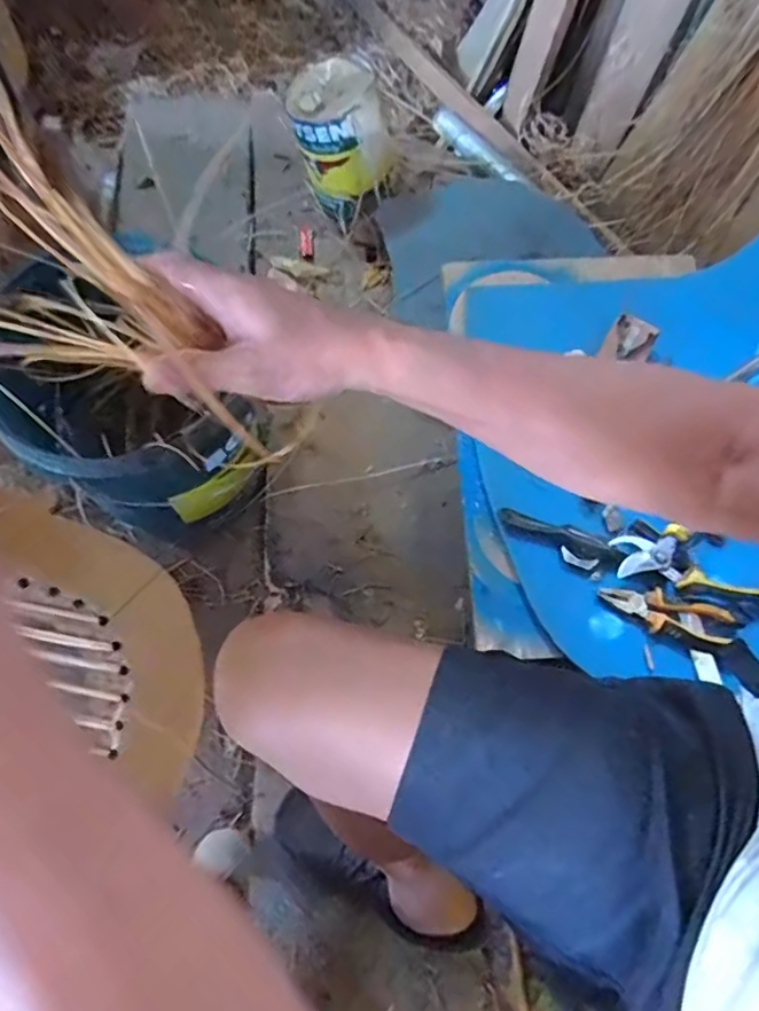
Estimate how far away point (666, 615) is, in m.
0.704
